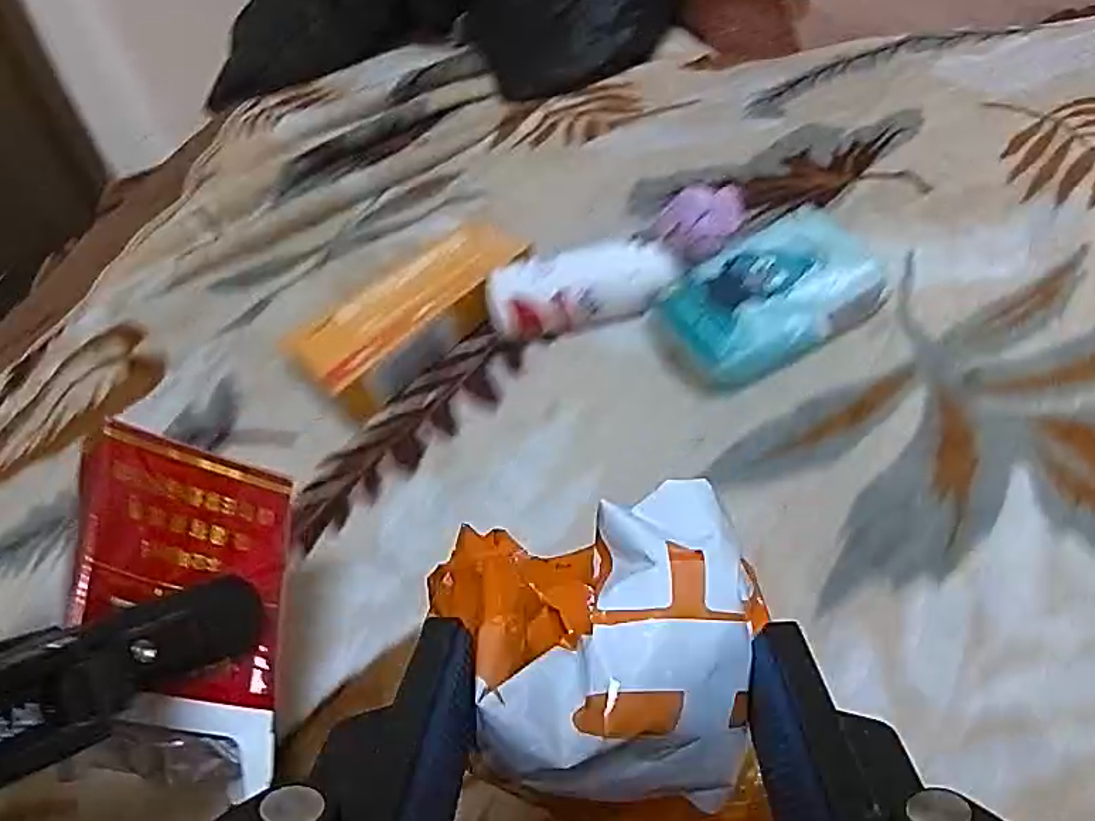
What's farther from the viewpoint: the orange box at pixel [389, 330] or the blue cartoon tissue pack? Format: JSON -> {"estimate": "orange box"}
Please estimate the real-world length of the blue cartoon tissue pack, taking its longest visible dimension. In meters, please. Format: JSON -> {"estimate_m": 0.08}
